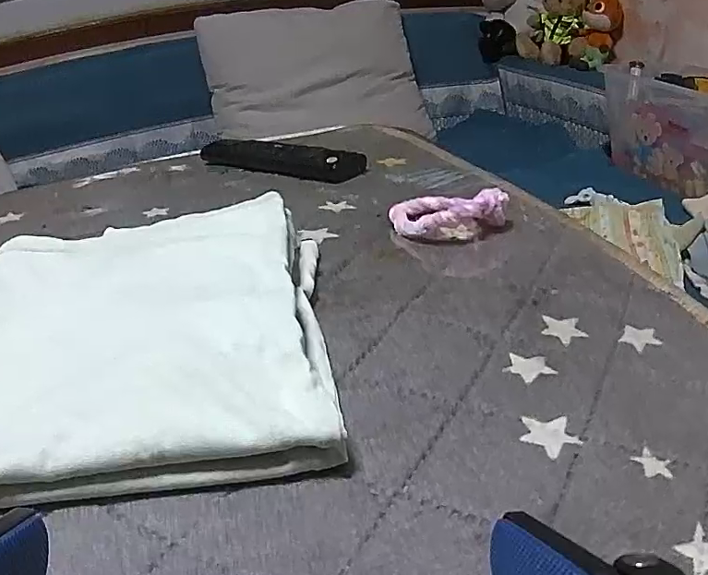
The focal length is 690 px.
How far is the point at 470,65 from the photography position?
2.09m

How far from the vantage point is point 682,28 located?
153.3cm

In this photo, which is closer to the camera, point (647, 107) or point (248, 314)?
point (248, 314)

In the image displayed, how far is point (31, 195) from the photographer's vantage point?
59.8 centimetres

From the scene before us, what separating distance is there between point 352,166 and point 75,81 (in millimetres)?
1535

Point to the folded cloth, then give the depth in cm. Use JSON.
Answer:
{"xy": [122, 358], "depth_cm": 26.0}

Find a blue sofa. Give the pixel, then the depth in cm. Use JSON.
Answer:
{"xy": [85, 109], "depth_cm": 180.6}

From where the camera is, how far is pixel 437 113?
6.754 feet

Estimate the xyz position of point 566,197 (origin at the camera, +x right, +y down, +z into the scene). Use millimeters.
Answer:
(444, -192, 1381)

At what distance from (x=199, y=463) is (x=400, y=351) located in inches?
4.45

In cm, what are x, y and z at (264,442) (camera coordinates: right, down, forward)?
(-2.9, 5.1, 22.1)

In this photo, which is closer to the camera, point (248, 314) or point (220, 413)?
point (220, 413)

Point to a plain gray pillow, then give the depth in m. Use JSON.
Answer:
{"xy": [306, 72], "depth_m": 1.839}

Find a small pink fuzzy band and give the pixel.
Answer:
[445,215]

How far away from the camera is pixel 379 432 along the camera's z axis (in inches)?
9.98

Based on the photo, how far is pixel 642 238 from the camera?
113.2 cm

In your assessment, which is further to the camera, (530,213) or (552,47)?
(552,47)

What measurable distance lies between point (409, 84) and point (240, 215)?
1657 mm

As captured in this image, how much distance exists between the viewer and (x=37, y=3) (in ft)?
7.28

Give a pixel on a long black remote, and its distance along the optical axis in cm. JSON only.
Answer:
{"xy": [283, 161], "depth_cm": 56.8}

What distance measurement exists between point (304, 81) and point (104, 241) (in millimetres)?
1552

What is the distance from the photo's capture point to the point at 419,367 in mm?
291
